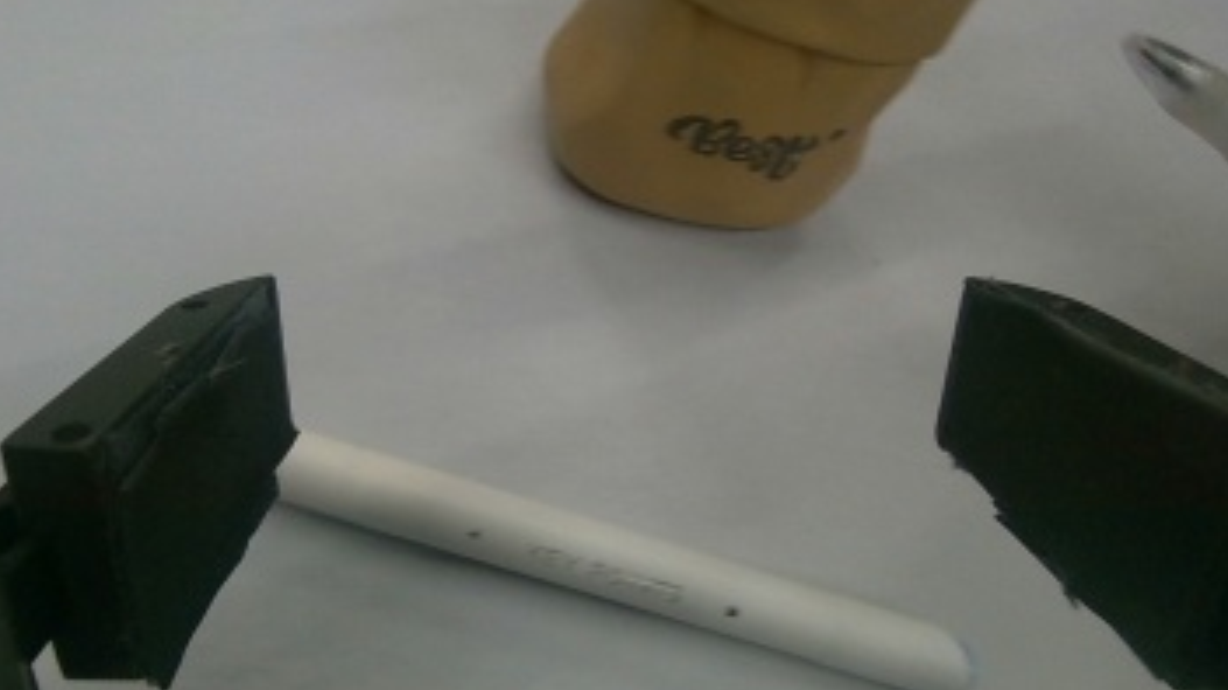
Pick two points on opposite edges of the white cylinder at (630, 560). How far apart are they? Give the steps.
Actual size ≈ 1.2 cm
Edges: (618, 601), (638, 538)
Apparent size = √((638 - 618)² + (601 - 538)²) = 66 px
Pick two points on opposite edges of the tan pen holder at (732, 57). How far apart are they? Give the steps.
Actual size ≈ 7.5 cm
Edges: (568, 21), (876, 115)
Apparent size = √((876 - 568)² + (115 - 21)²) = 322 px
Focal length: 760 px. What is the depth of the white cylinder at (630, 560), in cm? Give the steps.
Distance = focal length × actual size / apparent size = 760 × 1.2 / 66 = 13.8 cm
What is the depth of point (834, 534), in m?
0.159
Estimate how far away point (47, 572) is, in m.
0.062
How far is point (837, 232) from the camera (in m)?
0.214
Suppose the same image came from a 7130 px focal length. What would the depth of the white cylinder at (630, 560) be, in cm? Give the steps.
Distance = focal length × actual size / apparent size = 7130 × 1.2 / 66 = 129.6 cm
